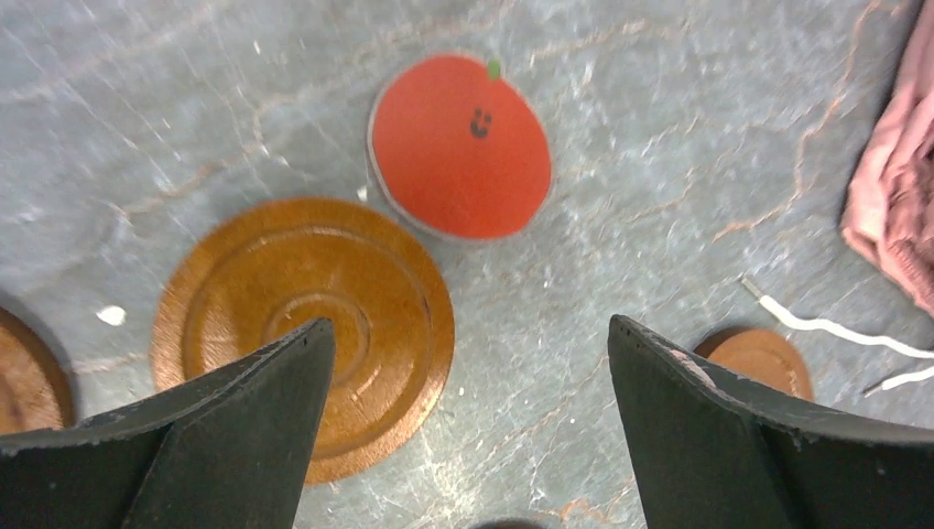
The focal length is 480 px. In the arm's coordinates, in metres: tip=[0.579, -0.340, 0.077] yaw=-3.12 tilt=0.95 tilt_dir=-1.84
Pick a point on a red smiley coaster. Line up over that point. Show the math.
Red smiley coaster: pixel (458, 143)
Going straight down, the gripper lands at: (423, 312)
Offset right in the image ≈ 0.019 m
Offset up in the image ≈ 0.073 m
Image right, in the arm's axes = (cos(yaw), sin(yaw)) = (cos(-3.12), sin(-3.12)) = (-1.000, -0.022)
Image up, in the arm's axes = (-sin(yaw), cos(yaw)) = (0.022, -1.000)
Move = offset right · image right + offset up · image up = 0.019 · (-1.000, -0.022) + 0.073 · (0.022, -1.000) = (-0.017, -0.073) m
Target = tip + move = (0.579, -0.340) + (-0.017, -0.073) = (0.562, -0.413) m
Length of the move = √((-0.017)² + (-0.073)²) = 0.075 m
Lined up to begin with (within 0.02 m)? 0.075 ≥ 0.02, so no
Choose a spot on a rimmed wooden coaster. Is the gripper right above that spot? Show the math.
Rimmed wooden coaster: pixel (310, 258)
Going straight down, the gripper lands at: (423, 312)
Offset right in the image ≈ -0.045 m
Offset up in the image ≈ 0.022 m
Image right, in the arm's axes = (cos(yaw), sin(yaw)) = (cos(-3.12), sin(-3.12)) = (-1.000, -0.022)
Image up, in the arm's axes = (-sin(yaw), cos(yaw)) = (0.022, -1.000)
Move = offset right · image right + offset up · image up = -0.045 · (-1.000, -0.022) + 0.022 · (0.022, -1.000) = (0.045, -0.021) m
Target = tip + move = (0.579, -0.340) + (0.045, -0.021) = (0.624, -0.361) m
Length of the move = √(0.045² + (-0.021)²) = 0.050 m
Lined up (within 0.02 m)? 0.050 ≥ 0.02, so no
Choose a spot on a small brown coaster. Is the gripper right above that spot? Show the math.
Small brown coaster: pixel (753, 353)
Going straight down, the gripper lands at: (423, 312)
Offset right in the image ≈ 0.196 m
Offset up in the image ≈ -0.032 m
Image right, in the arm's axes = (cos(yaw), sin(yaw)) = (cos(-3.12), sin(-3.12)) = (-1.000, -0.022)
Image up, in the arm's axes = (-sin(yaw), cos(yaw)) = (0.022, -1.000)
Move = offset right · image right + offset up · image up = 0.196 · (-1.000, -0.022) + (-0.032) · (0.022, -1.000) = (-0.197, 0.028) m
Target = tip + move = (0.579, -0.340) + (-0.197, 0.028) = (0.382, -0.312) m
Length of the move = √((-0.197)² + 0.028²) = 0.199 m
Lined up (within 0.02 m)? 0.199 ≥ 0.02, so no
